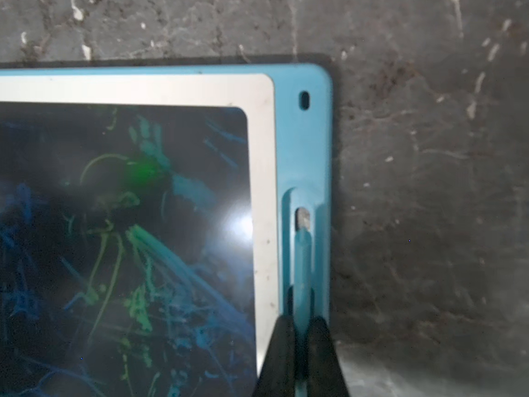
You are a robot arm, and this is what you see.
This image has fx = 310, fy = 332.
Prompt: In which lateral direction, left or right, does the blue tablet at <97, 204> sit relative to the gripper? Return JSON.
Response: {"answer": "left"}

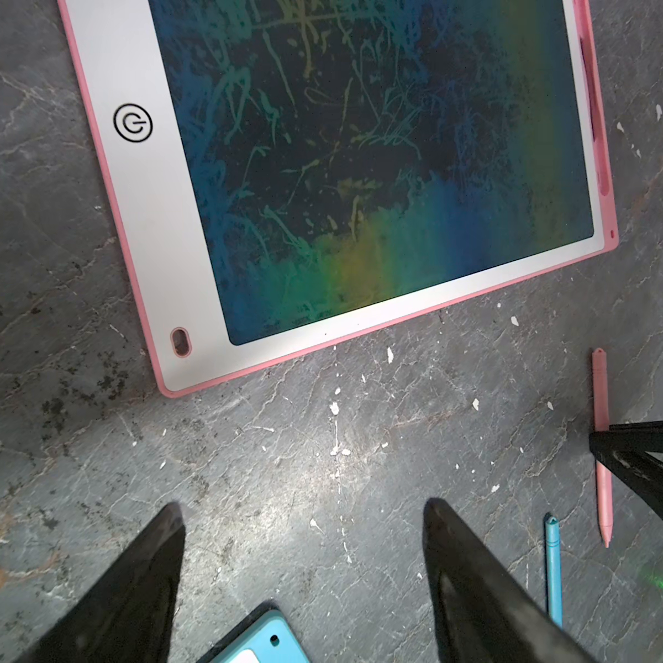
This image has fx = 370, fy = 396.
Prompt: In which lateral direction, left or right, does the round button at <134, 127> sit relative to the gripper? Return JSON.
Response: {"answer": "left"}

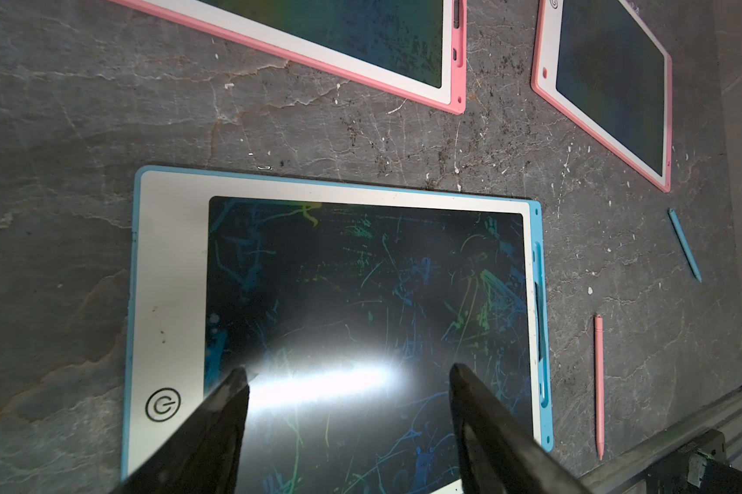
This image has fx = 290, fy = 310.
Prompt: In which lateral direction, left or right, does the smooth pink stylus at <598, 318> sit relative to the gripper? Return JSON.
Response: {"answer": "right"}

